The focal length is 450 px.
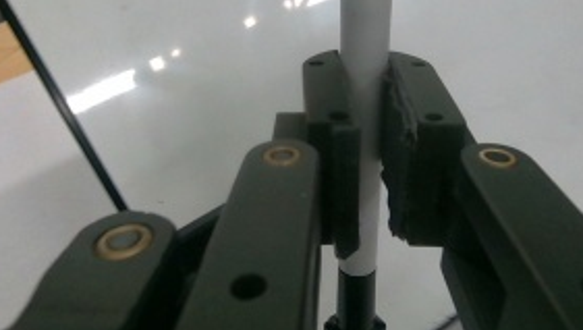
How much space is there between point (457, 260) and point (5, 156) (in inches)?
11.23

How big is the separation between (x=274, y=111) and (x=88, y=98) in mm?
58

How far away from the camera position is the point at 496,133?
0.180 m

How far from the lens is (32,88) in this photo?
312 mm

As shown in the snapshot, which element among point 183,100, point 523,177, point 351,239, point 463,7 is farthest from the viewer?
point 463,7

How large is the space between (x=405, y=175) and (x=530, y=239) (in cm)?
3.1

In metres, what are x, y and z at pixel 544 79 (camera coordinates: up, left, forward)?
(0.037, -0.110, 0.184)

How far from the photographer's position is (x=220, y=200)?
155 mm

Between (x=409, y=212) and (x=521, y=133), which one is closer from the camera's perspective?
(x=409, y=212)

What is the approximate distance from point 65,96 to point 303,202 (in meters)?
0.103

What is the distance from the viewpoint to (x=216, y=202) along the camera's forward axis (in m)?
0.155

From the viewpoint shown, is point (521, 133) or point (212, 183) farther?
point (521, 133)

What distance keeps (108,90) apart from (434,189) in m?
0.106

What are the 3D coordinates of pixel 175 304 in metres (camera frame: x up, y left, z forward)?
(-0.020, 0.017, 0.069)

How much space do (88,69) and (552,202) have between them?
13.2cm

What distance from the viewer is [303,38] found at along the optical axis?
0.518 feet

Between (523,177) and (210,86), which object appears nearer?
(523,177)

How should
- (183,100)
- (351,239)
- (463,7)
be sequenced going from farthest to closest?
(463,7) → (183,100) → (351,239)

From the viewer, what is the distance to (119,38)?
0.472 feet

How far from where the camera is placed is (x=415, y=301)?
0.573 feet

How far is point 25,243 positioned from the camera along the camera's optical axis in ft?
0.833

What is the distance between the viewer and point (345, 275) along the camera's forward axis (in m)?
0.124

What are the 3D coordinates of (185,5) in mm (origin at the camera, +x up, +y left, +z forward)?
(52, 34, 148)
